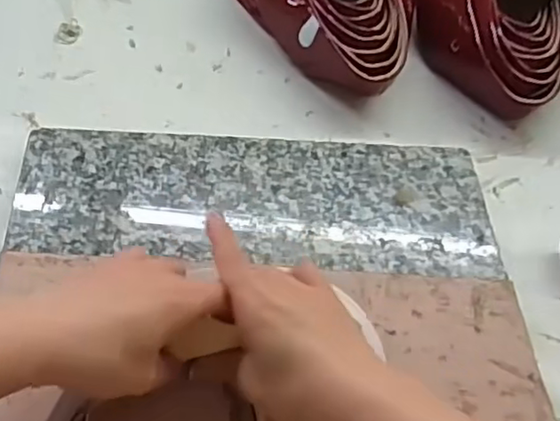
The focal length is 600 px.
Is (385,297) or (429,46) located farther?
(429,46)

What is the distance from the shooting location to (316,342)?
0.34 m

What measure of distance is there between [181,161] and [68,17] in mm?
245

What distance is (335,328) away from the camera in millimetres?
358

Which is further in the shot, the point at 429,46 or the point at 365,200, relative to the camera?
the point at 429,46

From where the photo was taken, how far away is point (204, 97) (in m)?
0.58

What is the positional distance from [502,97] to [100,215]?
0.38 metres

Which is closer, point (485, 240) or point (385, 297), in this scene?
point (385, 297)

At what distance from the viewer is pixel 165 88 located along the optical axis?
0.58 metres

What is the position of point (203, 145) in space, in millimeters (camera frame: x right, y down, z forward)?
(-67, -55, 513)

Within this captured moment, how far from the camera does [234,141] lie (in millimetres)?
520

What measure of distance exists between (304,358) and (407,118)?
339 millimetres

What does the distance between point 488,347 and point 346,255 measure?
113mm

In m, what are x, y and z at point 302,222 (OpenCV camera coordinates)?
(0.016, 0.009, 0.485)

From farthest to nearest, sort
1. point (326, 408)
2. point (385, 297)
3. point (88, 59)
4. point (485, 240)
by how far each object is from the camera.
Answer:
1. point (88, 59)
2. point (485, 240)
3. point (385, 297)
4. point (326, 408)

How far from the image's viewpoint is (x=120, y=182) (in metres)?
0.48

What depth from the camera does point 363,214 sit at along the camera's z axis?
0.50 meters

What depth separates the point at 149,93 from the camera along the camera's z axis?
569 mm

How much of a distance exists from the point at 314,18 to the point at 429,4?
13.8cm

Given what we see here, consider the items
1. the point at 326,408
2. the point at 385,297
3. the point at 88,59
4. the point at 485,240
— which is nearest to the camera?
the point at 326,408

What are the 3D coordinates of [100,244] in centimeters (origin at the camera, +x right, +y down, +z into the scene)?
(-13.6, 2.5, 44.1)

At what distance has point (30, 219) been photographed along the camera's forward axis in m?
0.44

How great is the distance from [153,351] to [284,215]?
19.5 cm
